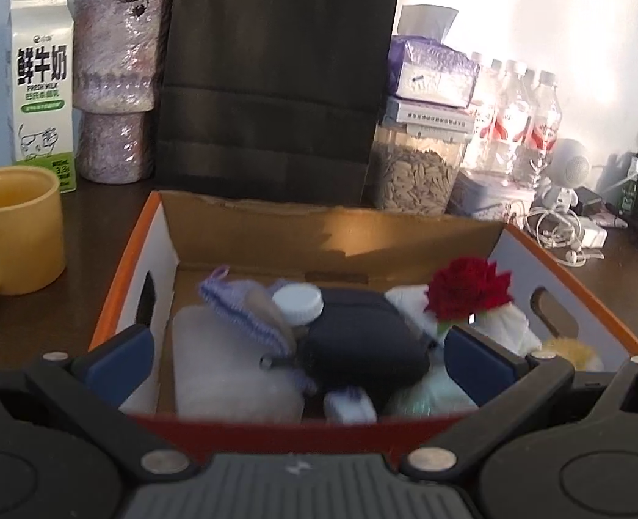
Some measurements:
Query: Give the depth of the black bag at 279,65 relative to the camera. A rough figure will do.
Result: ~48 centimetres
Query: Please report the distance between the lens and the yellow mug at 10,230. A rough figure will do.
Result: ~28 centimetres
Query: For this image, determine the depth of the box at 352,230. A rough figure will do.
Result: ~39 centimetres
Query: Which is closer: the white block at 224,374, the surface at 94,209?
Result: The white block at 224,374
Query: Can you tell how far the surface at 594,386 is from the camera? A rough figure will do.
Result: ~8 centimetres
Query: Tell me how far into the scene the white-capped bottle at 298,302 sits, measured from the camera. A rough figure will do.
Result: ~26 centimetres
